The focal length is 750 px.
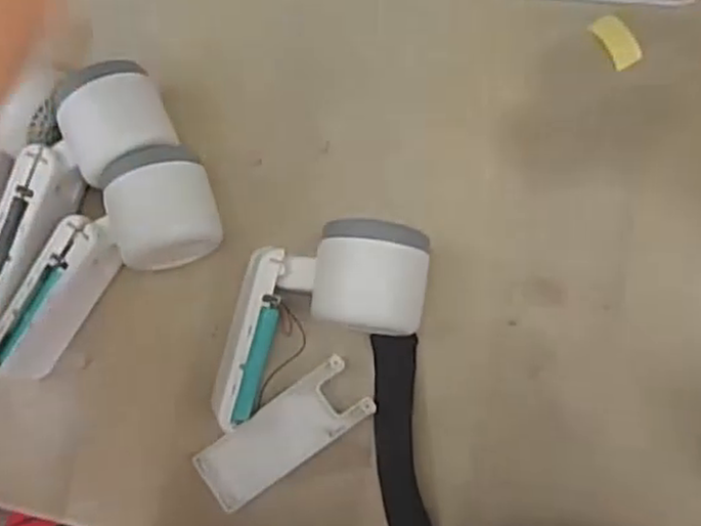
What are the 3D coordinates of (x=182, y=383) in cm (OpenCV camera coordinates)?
(-10.1, 7.2, 43.8)

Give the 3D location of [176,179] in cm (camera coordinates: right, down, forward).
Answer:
(-9.8, -4.6, 41.6)

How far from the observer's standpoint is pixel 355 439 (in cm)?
42.0

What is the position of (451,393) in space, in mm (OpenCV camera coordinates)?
(56, 74, 419)

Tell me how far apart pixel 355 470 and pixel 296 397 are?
5.3cm

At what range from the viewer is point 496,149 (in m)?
0.438

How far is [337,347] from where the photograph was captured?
1.389ft

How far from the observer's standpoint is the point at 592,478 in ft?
1.339

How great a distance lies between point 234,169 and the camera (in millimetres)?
447

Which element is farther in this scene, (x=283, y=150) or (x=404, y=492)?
(x=283, y=150)

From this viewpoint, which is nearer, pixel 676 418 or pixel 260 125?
pixel 676 418

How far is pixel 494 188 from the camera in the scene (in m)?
0.435

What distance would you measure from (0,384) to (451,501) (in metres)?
0.281

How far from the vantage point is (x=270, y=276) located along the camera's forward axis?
1.319ft

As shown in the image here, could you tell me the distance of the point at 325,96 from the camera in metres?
0.451

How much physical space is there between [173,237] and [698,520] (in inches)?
12.70

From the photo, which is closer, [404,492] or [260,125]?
[404,492]

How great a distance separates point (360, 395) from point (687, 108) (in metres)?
0.238

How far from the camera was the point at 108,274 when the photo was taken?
443 mm

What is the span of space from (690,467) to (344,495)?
0.187 metres

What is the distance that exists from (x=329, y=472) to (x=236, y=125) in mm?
211
